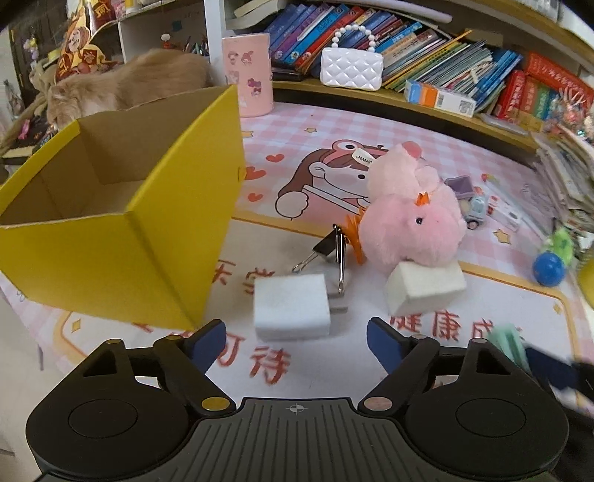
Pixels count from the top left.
Give the depth of the cat at (126, 85) relative to the camera. In mm, please. Roughly is fine. Number only. 387
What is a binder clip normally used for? It is used to hold sheets of paper together.
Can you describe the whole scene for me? A cluttered desk is covered with a pink checked mat printed with a cartoon girl and red Chinese characters. An open container, fluffy toys, small white blocks and a metal clip sit on it, with a shelf full of books behind. Dark gripper parts show along the bottom edge.
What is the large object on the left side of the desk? It is an open yellow box.
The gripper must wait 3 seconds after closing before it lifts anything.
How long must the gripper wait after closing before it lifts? It must wait 3 seconds.
What's the additional depth of pixel (299, 217) compared with the open yellow cardboard box at (111, 230) in mm? Roughly is fine. Number only. 165
What is the distance between the camera and the pink plush toy at (408, 218) in mm? Roughly is fine. Number only. 169
distance camera the black binder clip at (328, 248)
In mm, please. Roughly is fine. Number only. 205
